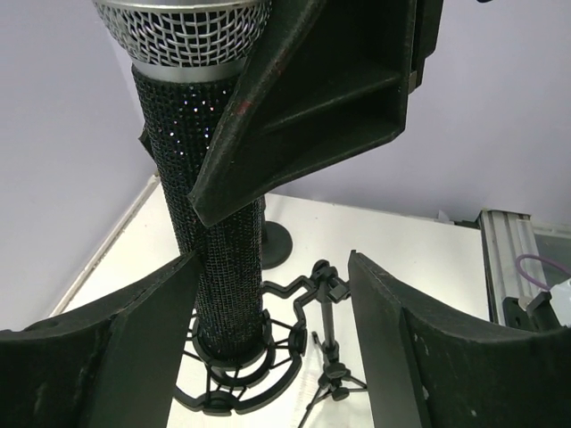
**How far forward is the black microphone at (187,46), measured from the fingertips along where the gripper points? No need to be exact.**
1 cm.

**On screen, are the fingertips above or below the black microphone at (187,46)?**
Below.

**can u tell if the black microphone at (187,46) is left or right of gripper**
Left.

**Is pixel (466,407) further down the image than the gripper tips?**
Yes.

